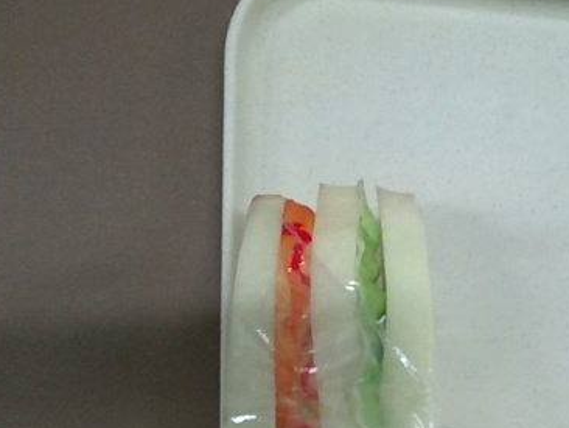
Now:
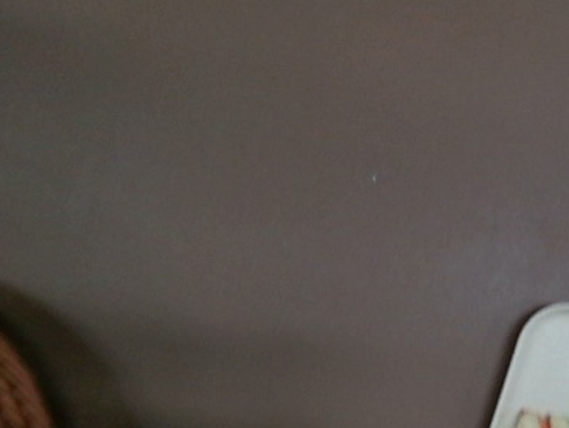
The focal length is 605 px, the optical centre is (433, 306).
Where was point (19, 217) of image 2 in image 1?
out of view
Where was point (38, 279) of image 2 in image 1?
out of view
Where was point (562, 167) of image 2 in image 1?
out of view
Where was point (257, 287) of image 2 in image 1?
out of view
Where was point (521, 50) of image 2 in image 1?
out of view
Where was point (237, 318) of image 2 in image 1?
out of view
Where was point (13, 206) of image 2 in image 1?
out of view
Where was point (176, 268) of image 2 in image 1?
out of view
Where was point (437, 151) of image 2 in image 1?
out of view
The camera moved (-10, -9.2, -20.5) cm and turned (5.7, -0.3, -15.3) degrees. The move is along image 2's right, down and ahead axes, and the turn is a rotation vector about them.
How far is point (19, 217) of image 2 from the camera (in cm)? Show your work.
Same point in image 1: out of view, so can't triangulate
Estimated depth ≈ 37.4 cm
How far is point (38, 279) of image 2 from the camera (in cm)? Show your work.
Same point in image 1: out of view, so can't triangulate
Estimated depth ≈ 37.5 cm
